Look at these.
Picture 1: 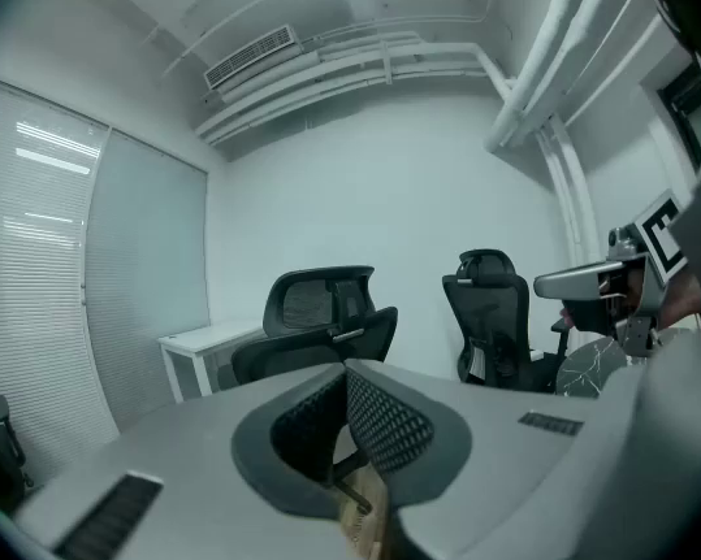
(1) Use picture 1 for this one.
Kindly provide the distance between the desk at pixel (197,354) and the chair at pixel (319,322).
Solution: 1.04m
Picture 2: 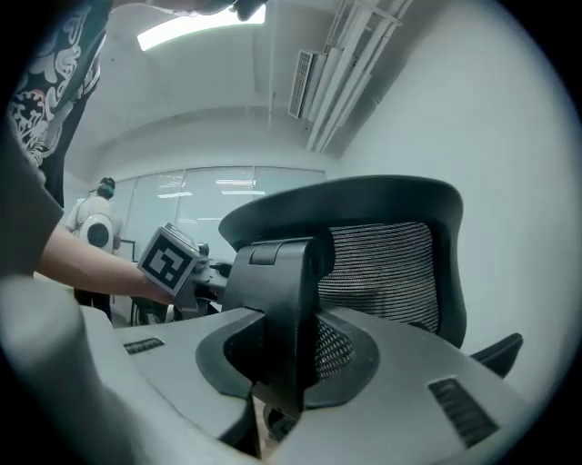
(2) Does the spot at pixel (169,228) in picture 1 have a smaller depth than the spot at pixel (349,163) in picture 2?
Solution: yep
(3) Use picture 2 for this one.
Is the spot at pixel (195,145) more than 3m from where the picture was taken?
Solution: nope
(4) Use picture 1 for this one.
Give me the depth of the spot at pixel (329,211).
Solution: 1.63m
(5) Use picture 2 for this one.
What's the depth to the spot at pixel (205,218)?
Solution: 1.64m
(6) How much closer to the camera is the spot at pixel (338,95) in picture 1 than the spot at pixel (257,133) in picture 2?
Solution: 0.39m
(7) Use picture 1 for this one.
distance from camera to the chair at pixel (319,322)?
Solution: 0.46m
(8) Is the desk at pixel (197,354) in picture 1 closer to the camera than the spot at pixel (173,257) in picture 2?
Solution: nope
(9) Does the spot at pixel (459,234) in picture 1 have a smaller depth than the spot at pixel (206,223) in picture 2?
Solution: yep
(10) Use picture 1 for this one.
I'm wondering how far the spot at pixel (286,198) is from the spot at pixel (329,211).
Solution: 0.48m
